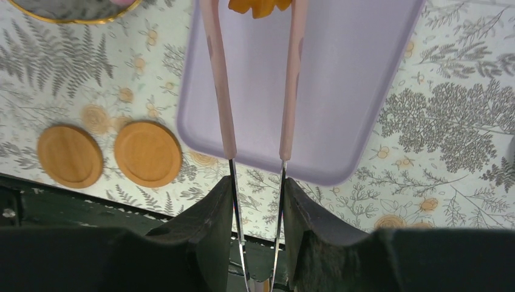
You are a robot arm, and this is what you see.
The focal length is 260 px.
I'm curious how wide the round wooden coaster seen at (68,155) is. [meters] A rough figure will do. 0.09m
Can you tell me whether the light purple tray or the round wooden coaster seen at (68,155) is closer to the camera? The light purple tray
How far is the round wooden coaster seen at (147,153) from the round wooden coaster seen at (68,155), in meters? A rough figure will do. 0.11m
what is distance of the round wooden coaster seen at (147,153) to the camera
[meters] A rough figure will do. 0.33m
